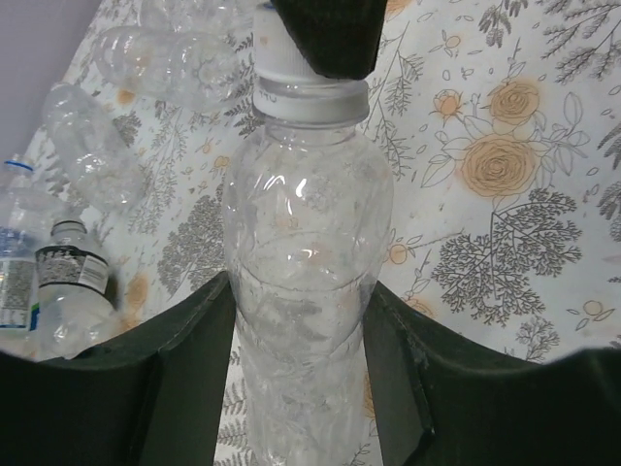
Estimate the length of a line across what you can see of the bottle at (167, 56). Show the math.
True size: about 6.2 cm
Edges: (163, 99), (170, 32)
Size in the image = sqrt((170 - 163)^2 + (99 - 32)^2) = 67 px
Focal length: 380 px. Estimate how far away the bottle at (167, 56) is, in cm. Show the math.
Distance from the camera = focal length * true size / size in the image = 380 * 6.2 / 67 = 35.2 cm
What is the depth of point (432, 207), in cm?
23.7
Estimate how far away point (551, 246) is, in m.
0.200
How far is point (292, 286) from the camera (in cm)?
10.7
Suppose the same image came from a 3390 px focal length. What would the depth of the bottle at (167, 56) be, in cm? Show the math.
Distance from the camera = focal length * true size / size in the image = 3390 * 6.2 / 67 = 313.7 cm
